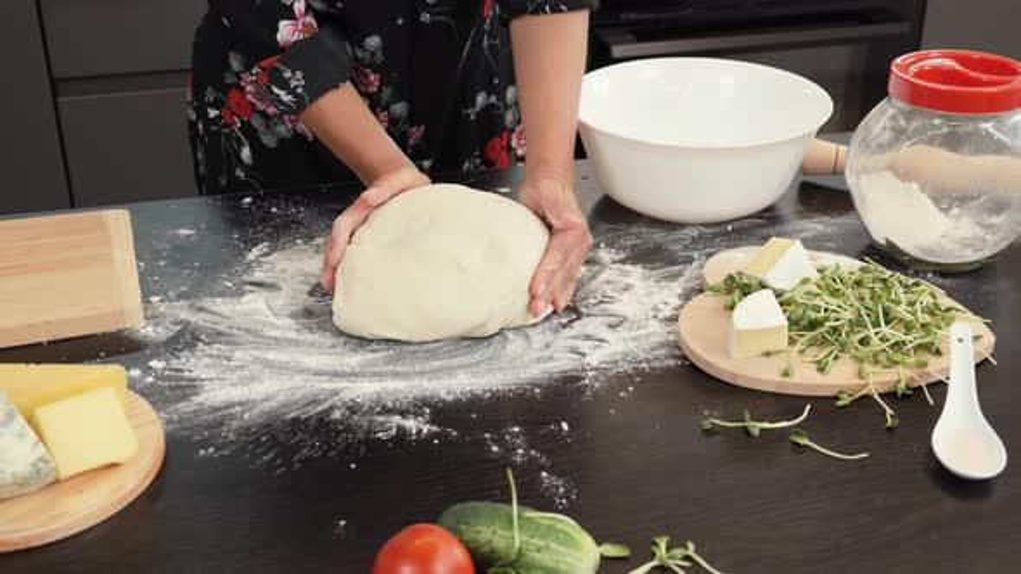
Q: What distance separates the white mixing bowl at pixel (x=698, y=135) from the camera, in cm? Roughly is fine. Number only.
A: 194
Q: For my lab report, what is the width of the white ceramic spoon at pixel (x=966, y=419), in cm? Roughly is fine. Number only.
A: 4
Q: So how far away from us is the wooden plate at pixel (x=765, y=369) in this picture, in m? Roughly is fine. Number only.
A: 1.53
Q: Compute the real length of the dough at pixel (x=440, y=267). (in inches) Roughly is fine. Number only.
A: 8
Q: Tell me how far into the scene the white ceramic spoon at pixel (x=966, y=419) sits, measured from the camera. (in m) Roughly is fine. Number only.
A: 1.46
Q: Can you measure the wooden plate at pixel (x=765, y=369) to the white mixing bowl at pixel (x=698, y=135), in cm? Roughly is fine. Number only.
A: 47
